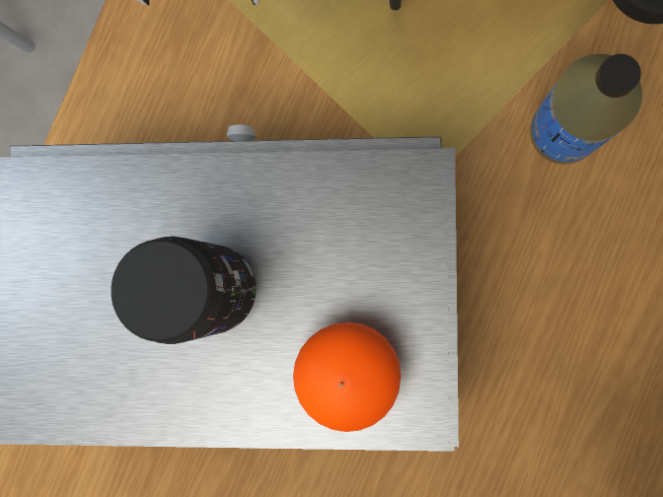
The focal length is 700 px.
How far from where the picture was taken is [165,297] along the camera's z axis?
44.7cm

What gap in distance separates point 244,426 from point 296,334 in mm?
85

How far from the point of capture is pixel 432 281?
549 mm

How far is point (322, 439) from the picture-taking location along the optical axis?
1.813 ft

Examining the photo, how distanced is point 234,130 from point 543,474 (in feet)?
1.490

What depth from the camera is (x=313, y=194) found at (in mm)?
564

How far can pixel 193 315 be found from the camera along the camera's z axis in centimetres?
44.4

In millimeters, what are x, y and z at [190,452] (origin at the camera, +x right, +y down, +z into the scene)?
(-147, 213, 734)

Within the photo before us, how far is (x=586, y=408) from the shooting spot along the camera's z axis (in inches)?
27.15

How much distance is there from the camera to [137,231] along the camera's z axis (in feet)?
1.901

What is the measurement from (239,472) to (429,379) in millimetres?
283

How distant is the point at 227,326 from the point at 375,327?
0.116m

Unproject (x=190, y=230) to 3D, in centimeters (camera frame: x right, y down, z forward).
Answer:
(-11.5, -1.5, 57.4)

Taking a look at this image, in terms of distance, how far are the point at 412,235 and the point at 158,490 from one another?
405 mm

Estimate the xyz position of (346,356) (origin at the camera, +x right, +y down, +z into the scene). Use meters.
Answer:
(0.011, 0.075, 0.484)

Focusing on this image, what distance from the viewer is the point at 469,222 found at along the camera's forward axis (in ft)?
2.339

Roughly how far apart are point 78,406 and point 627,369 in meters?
0.516

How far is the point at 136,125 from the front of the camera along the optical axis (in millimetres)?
760
